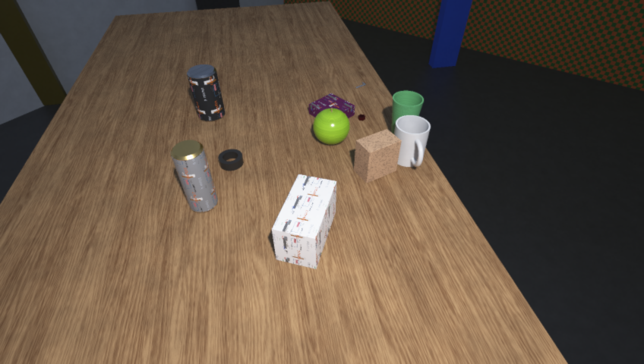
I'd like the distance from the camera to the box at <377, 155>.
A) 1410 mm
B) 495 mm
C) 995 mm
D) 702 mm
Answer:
D
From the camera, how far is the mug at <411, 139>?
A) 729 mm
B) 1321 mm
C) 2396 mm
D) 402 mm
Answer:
A
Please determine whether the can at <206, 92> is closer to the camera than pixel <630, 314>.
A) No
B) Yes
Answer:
B
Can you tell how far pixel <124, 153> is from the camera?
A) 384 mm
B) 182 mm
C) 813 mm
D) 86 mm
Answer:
C
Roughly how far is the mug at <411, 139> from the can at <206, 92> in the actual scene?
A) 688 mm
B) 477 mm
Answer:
B
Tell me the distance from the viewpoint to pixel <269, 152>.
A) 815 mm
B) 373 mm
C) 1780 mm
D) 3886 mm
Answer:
A
